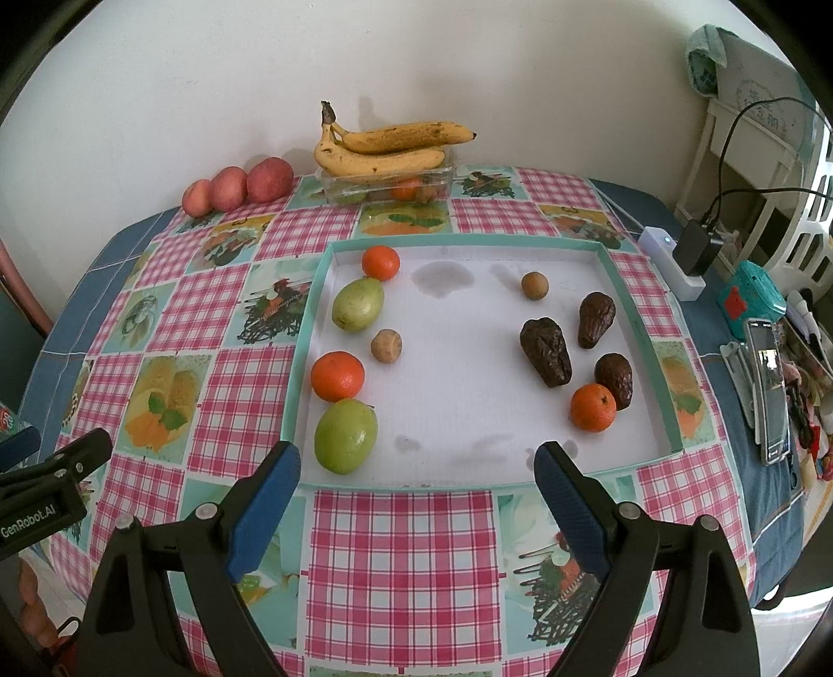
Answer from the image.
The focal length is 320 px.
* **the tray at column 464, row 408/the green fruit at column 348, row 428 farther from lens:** The tray.
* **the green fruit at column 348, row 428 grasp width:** 38 mm.
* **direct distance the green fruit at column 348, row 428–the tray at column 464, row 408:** 88 mm.
